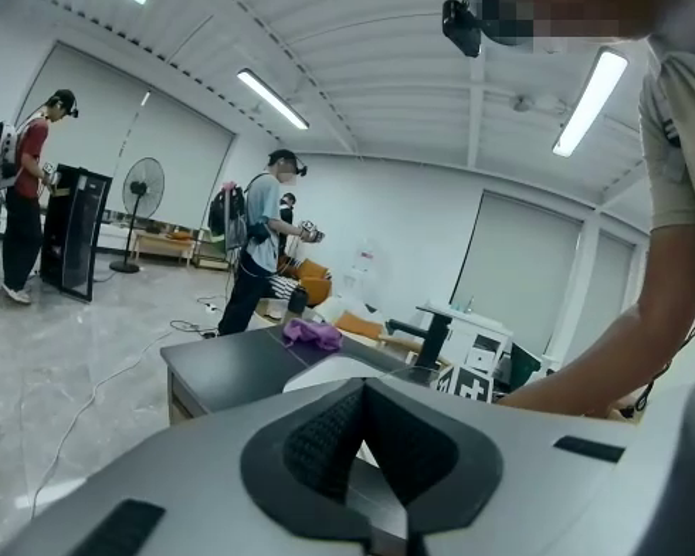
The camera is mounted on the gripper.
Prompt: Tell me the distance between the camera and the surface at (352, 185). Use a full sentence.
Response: In this image, the depth of the surface at (352, 185) is roughly 3.48 m.

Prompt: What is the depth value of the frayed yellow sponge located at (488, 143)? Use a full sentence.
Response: This photo doesn't show any frayed yellow sponge.

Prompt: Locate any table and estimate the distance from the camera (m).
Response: (226, 368), 0.35 m

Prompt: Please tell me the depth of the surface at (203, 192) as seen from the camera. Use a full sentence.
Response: The estimated depth of the surface at (203, 192) from the camera is 3.43 m.

